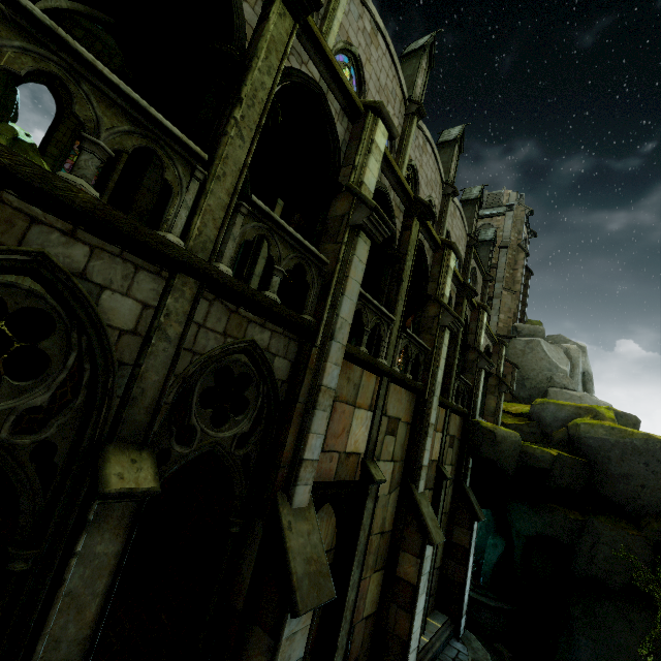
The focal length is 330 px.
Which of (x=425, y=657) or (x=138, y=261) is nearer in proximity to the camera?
(x=138, y=261)

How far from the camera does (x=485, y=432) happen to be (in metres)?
14.7

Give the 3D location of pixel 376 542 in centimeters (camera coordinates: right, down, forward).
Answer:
(129, 595, 926)

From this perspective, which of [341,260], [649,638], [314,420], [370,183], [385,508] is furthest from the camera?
[649,638]

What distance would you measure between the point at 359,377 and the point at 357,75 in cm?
1218

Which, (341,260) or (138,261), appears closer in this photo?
(138,261)

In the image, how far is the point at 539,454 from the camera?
1598 cm

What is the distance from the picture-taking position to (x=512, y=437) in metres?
15.4

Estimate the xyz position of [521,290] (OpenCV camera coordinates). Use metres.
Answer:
(18.11, -3.78, 31.41)

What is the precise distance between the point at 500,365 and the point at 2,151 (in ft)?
75.7

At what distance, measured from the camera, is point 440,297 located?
1183 centimetres

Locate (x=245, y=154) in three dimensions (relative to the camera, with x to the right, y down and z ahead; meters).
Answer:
(-1.30, -2.69, 5.05)

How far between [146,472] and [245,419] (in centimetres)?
185

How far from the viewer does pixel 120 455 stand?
3760 millimetres

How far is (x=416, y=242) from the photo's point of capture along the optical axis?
33.5ft

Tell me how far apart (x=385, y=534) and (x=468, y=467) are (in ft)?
22.9

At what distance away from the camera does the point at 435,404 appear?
11.0 meters

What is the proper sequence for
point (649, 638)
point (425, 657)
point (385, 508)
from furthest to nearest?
point (649, 638), point (425, 657), point (385, 508)

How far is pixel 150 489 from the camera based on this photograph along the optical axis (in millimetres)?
3742

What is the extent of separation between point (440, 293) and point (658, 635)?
15.1m

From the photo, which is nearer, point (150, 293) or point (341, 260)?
point (150, 293)

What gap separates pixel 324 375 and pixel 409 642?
327 inches

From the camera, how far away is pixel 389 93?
14.8 m
